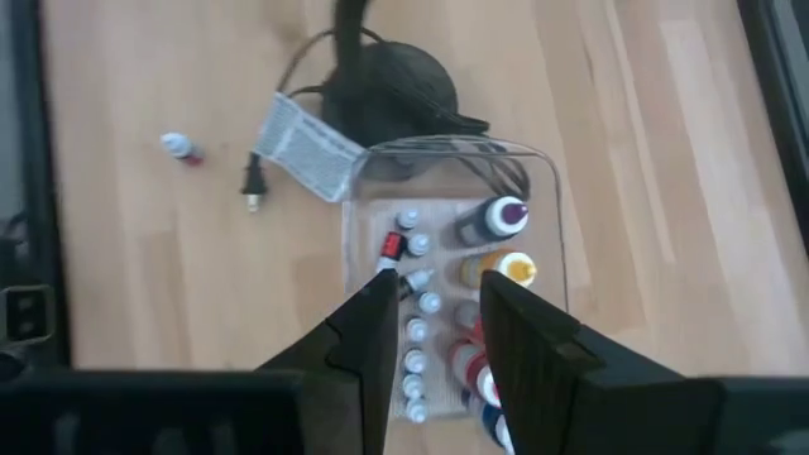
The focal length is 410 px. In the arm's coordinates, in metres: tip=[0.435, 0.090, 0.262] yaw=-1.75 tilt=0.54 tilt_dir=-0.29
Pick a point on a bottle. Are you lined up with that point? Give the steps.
Bottle: at (496, 220)
Spot straight below the gripper: (393, 298)
Gap right in the image: about 0.069 m
Gap up in the image: about 0.054 m
Image right, in the arm's axes = (cos(yaw), sin(yaw)) = (cos(-1.75), sin(-1.75)) = (-0.178, -0.984)
Image up, in the arm's axes = (-sin(yaw), cos(yaw)) = (0.984, -0.178)
Move = gap right * image right + gap up * image up = 0.069 * (-0.178, -0.984) + 0.054 * (0.984, -0.178) = (0.041, -0.078) m
Goal = tip + move = (0.435, 0.090) + (0.041, -0.078) = (0.476, 0.012) m
Length of the move = sqrt(0.041^2 + (-0.078)^2) = 0.088 m
Lined up (within 0.02 m)? 0.088 >= 0.02, so no
